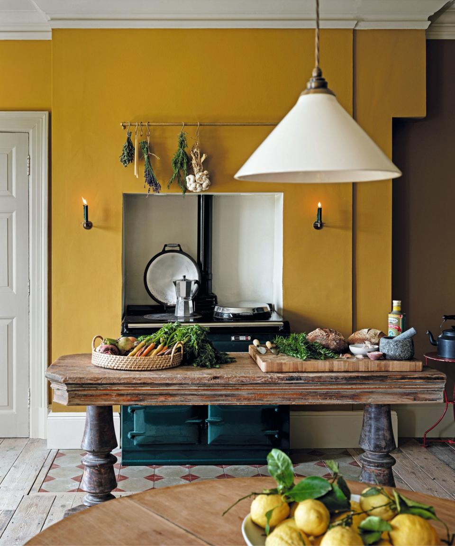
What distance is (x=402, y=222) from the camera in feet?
14.8

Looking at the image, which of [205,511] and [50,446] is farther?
[50,446]

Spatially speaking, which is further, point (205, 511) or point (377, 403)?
point (377, 403)

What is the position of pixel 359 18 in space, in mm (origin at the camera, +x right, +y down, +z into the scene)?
(960, -1842, 4172)

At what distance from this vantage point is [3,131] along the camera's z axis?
14.5 ft

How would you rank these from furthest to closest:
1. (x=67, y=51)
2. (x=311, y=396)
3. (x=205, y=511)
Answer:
(x=67, y=51), (x=311, y=396), (x=205, y=511)

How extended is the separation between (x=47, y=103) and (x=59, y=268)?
1.30m

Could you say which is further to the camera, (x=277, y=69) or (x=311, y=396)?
(x=277, y=69)

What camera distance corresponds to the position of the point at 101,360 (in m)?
2.69

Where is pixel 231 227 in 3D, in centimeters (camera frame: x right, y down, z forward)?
(3, -37, 464)

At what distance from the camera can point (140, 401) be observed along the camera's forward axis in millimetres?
2543

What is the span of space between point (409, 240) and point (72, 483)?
301cm

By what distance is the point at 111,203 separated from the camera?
166 inches

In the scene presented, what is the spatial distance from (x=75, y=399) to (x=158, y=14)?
2.88 m

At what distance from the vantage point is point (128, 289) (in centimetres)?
462

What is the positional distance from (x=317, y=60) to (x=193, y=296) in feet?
10.2

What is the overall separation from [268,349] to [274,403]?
40cm

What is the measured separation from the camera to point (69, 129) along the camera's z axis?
13.7 feet

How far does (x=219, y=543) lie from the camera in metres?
1.34

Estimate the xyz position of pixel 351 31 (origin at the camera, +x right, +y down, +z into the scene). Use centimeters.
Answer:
(90, -176, 420)

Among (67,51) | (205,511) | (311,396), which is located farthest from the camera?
(67,51)

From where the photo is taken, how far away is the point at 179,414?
384cm

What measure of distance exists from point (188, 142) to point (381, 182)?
4.83ft
